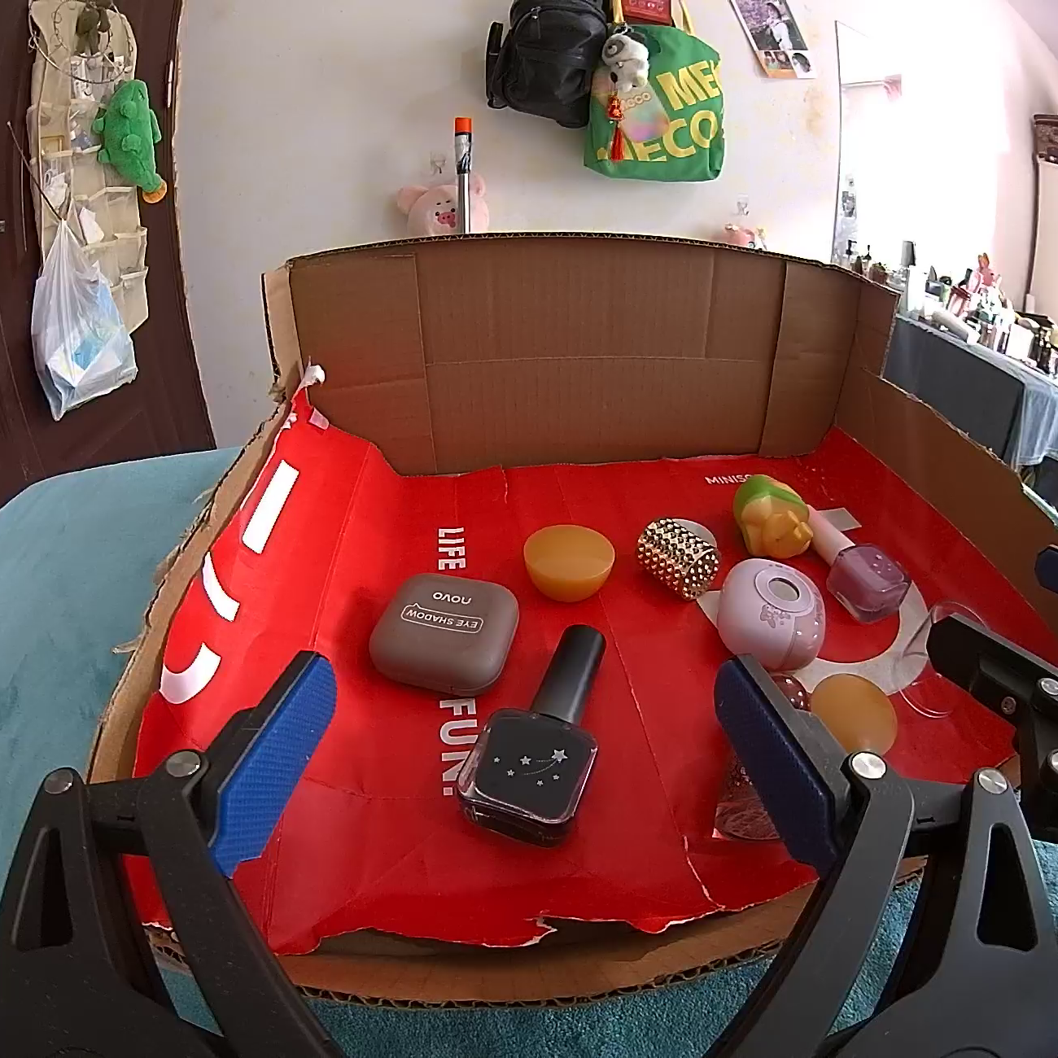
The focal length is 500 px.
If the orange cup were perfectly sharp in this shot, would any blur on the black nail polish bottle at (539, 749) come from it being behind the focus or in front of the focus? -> in front of the focus
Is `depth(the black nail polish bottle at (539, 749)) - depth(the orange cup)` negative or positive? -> negative
